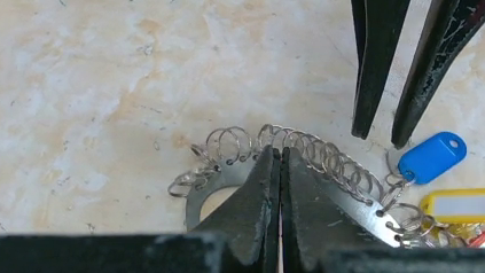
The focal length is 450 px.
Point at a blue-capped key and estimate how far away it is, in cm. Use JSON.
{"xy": [432, 157], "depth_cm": 26.9}
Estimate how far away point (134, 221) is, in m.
0.249
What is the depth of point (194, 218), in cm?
24.9
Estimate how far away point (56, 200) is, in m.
0.257
